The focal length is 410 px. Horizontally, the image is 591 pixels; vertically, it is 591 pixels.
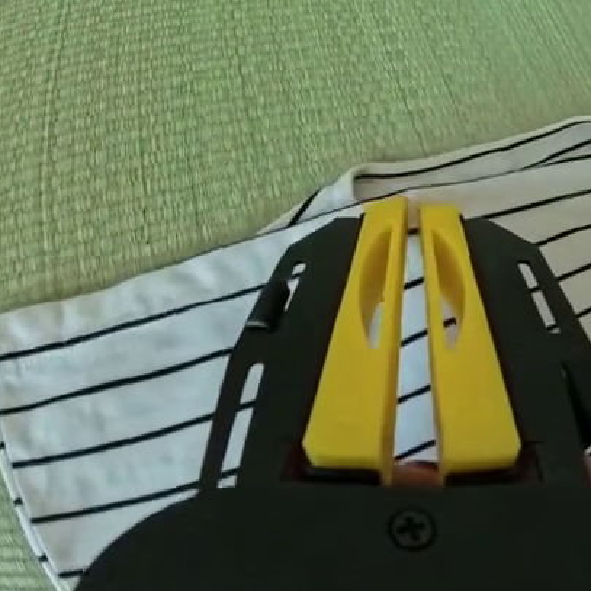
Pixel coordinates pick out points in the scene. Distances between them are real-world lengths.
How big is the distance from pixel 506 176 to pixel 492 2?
254 mm

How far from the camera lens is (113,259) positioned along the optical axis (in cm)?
27.6

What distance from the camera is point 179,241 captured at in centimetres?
28.2

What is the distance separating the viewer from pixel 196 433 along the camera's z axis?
0.240 metres

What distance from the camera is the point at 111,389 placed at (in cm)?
24.2

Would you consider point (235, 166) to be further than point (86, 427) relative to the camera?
Yes

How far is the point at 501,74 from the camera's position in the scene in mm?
330

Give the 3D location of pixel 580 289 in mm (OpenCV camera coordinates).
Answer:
(229, 3, 277)

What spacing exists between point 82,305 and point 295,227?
0.150 m

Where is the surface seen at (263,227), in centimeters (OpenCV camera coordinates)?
(-2.3, -4.7, 28.8)

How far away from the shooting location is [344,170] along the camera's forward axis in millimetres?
300

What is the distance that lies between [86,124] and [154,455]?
0.240 meters

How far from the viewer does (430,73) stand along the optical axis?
0.321 meters

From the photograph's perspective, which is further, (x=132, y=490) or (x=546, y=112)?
(x=546, y=112)

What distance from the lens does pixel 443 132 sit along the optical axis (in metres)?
0.312

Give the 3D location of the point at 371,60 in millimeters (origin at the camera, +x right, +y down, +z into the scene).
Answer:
(59, -209, 319)

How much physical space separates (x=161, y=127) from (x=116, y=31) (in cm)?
11.6

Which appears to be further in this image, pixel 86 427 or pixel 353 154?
pixel 353 154

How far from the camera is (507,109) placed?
32.3 centimetres

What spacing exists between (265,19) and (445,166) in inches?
8.33
